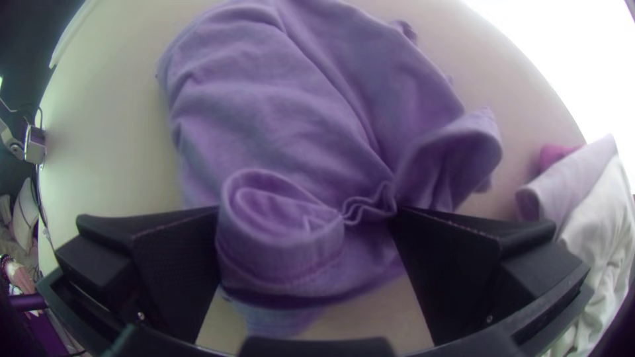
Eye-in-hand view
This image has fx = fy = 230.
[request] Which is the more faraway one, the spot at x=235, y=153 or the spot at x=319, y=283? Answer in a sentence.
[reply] The spot at x=235, y=153, it's more distant.
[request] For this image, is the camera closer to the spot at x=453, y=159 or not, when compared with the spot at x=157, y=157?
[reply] yes
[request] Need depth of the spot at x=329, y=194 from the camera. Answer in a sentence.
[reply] Its depth is about 9.9 cm.
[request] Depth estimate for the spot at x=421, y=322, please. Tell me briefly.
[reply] 13.5 cm from the camera.
